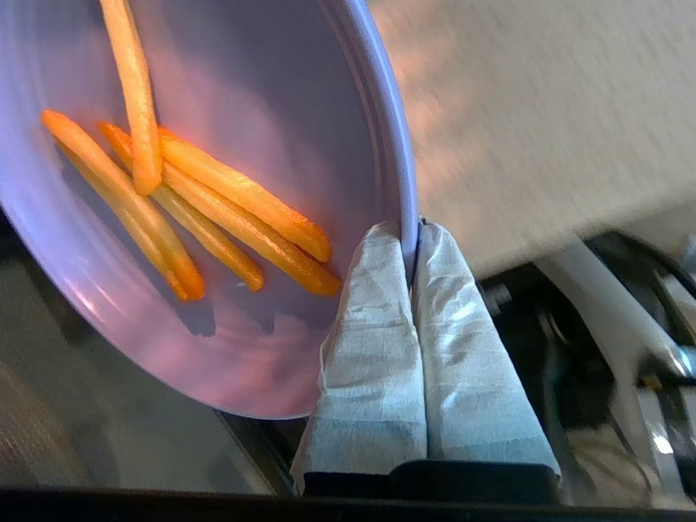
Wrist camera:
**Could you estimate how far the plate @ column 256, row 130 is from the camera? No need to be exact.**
Somewhere near 18 cm.

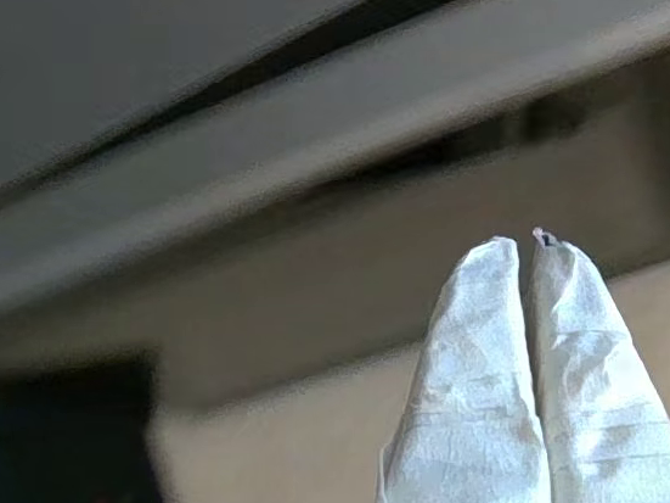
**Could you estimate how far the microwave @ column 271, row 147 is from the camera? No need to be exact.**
Somewhere near 25 cm.

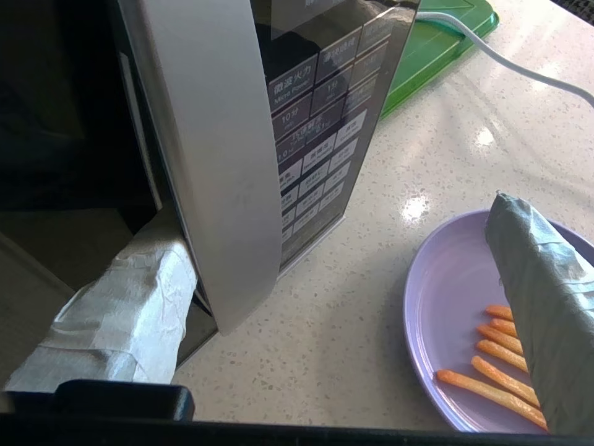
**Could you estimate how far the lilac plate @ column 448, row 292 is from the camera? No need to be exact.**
Somewhere near 31 cm.

